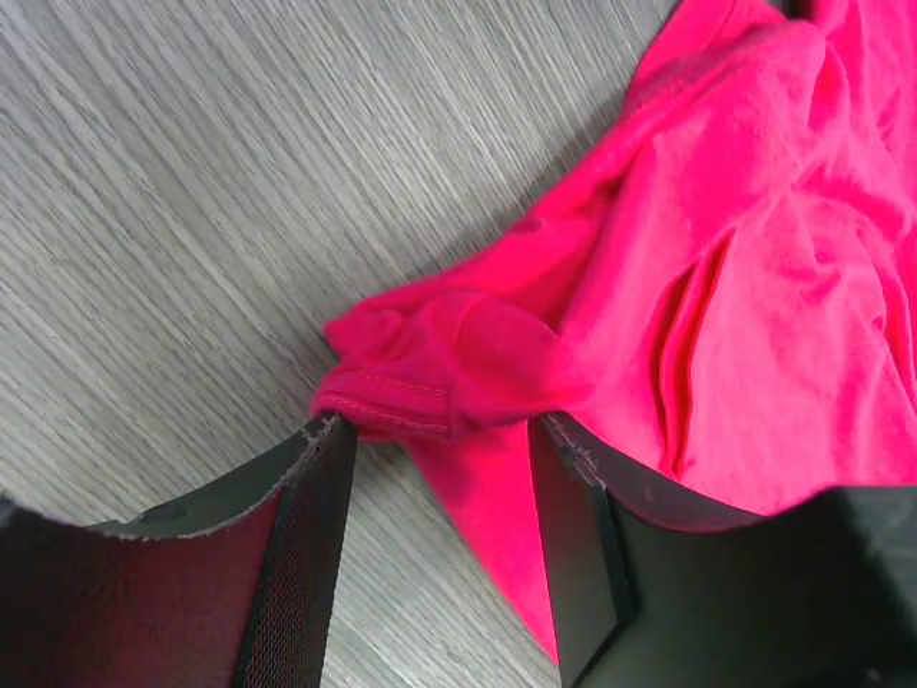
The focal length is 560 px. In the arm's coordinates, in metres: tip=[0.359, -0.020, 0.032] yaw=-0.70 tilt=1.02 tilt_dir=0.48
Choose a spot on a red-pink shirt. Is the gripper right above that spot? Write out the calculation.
Red-pink shirt: pixel (745, 258)
Spot straight below the gripper: (447, 415)
Gap right in the image ≈ 0.129 m
Gap up in the image ≈ 0.053 m
Image right, in the arm's axes = (cos(yaw), sin(yaw)) = (cos(-0.70), sin(-0.70)) = (0.765, -0.644)
Image up, in the arm's axes = (-sin(yaw), cos(yaw)) = (0.644, 0.765)
Move = gap right · image right + gap up · image up = 0.129 · (0.765, -0.644) + 0.053 · (0.644, 0.765) = (0.133, -0.043) m
Target = tip + move = (0.359, -0.020) + (0.133, -0.043) = (0.492, -0.063) m
Distance to move = √(0.133² + (-0.043)²) = 0.140 m
Lined up (within 0.02 m)? 0.140 ≥ 0.02, so no
